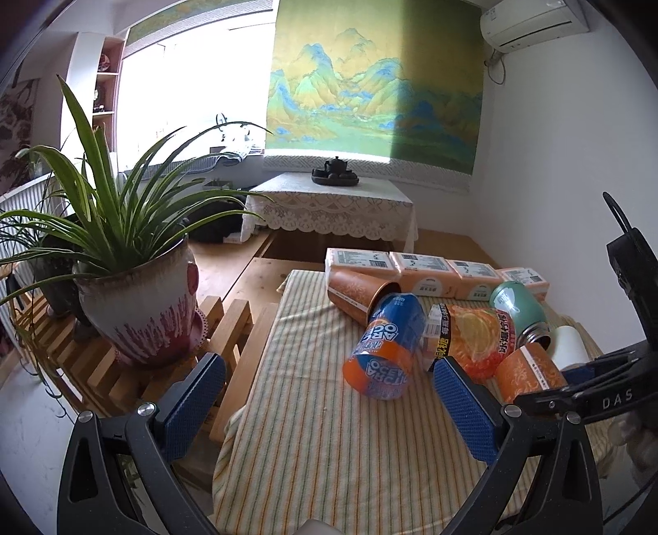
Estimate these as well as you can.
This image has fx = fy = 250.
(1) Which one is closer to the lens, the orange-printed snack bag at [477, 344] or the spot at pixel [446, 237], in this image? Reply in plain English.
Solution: Comparing how far the orange-printed snack bag at [477, 344] and the spot at pixel [446, 237] are from the camera, the nearer is the orange-printed snack bag at [477, 344].
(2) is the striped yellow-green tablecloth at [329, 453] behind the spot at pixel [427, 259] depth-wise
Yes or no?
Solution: no
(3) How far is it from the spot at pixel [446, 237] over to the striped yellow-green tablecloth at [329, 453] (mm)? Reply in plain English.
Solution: Going straight from the spot at pixel [446, 237] to the striped yellow-green tablecloth at [329, 453] covers 1784 millimetres.
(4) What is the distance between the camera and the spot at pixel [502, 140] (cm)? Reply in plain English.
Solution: The spot at pixel [502, 140] sits 121.4 centimetres from the camera.
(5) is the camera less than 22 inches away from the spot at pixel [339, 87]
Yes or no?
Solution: no
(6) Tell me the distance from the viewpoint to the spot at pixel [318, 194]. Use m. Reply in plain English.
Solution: The spot at pixel [318, 194] sits 1.018 metres from the camera.
